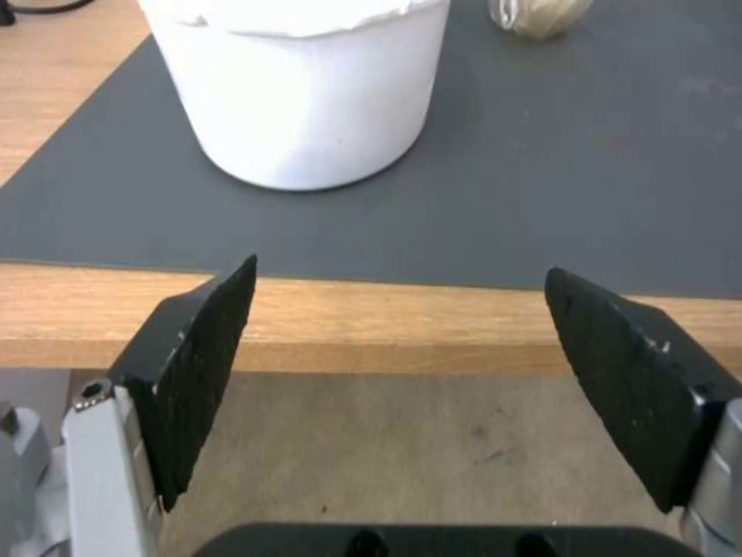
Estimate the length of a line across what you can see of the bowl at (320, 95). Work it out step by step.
Real span: about 17.3 cm
Opposite edges: (178, 95), (430, 95)
Apparent span = 430 - 178 = 252 px
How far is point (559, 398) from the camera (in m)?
1.019
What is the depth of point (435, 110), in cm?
33.7
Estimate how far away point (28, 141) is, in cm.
30.5
